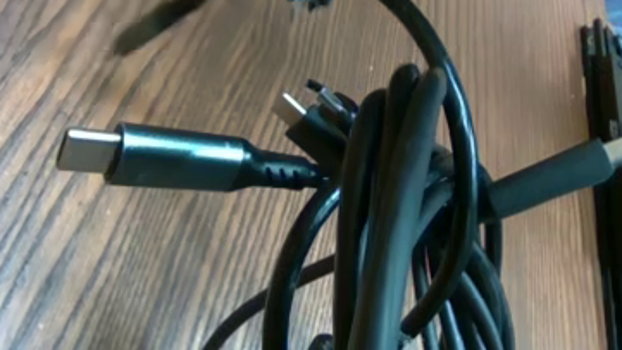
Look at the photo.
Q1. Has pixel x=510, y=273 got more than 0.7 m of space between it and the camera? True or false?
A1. false

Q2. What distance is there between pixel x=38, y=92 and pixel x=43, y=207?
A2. about 0.040 m

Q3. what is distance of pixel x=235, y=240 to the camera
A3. about 0.220 m

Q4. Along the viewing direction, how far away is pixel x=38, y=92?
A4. about 0.195 m

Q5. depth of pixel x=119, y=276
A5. about 0.191 m

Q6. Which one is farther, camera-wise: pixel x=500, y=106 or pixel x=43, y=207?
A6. pixel x=500, y=106

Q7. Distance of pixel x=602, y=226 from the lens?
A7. about 0.393 m

